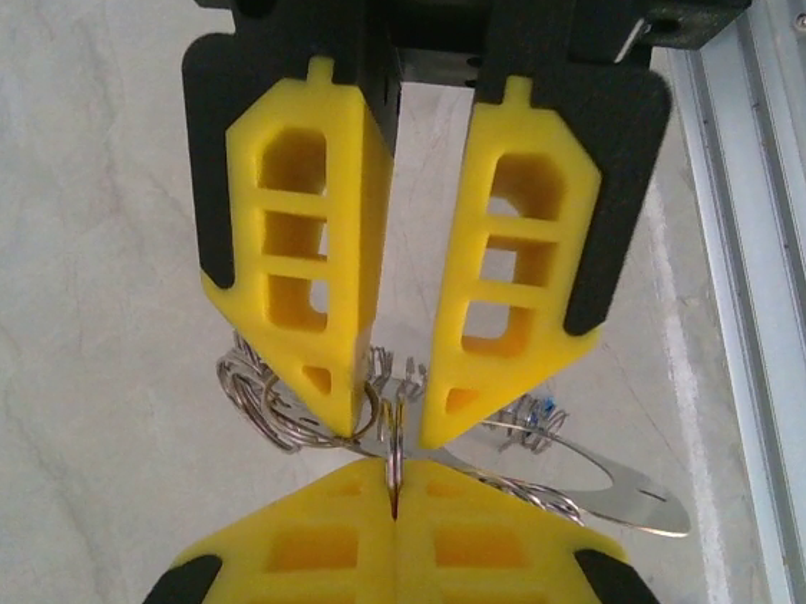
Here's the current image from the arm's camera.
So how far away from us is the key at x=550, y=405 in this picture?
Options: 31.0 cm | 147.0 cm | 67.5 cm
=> 31.0 cm
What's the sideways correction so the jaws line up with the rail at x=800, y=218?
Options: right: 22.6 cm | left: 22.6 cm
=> right: 22.6 cm
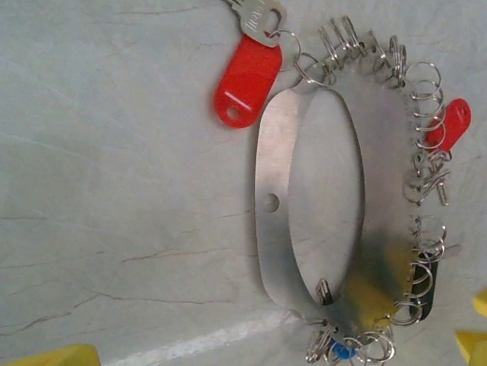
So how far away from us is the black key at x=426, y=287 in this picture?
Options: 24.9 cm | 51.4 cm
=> 24.9 cm
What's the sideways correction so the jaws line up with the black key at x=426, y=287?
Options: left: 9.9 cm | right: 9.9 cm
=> right: 9.9 cm
